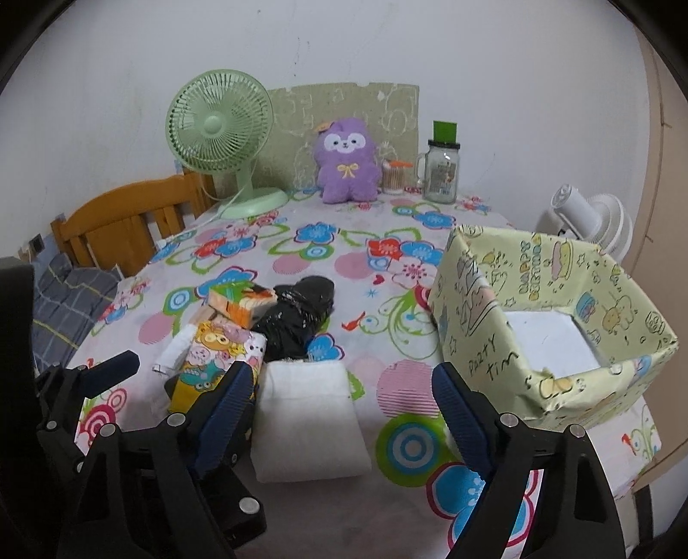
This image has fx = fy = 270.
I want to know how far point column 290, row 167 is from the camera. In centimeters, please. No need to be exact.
63
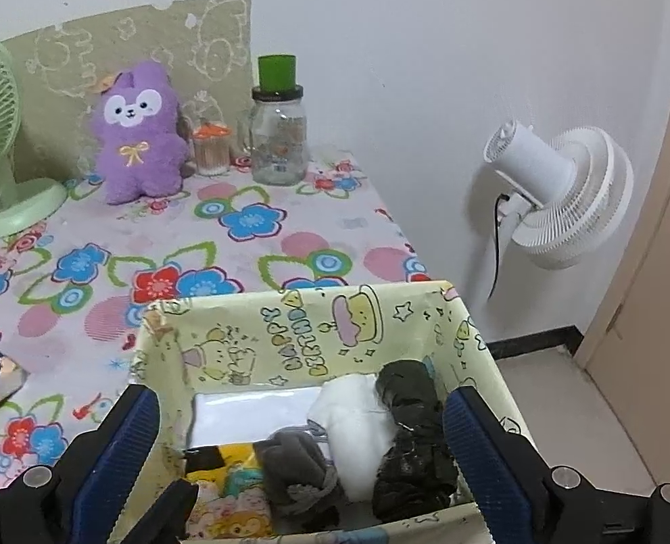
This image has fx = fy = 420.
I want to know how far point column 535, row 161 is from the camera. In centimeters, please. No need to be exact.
63
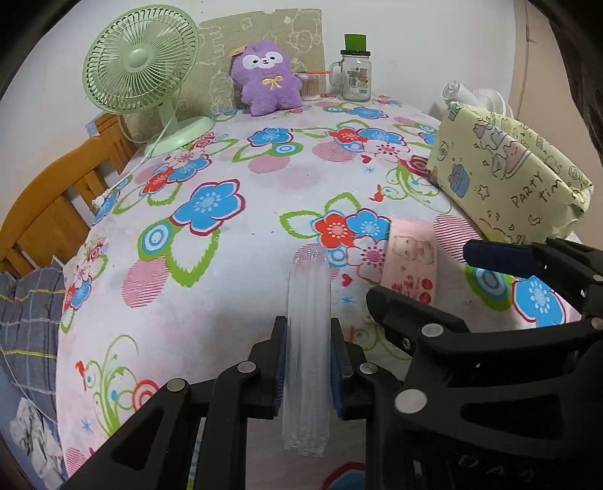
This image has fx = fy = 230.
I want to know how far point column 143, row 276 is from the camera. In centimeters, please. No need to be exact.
18
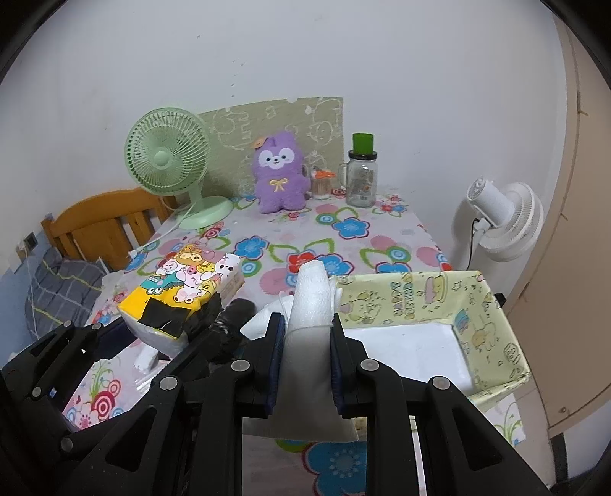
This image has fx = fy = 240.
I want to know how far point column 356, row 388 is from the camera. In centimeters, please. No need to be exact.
7
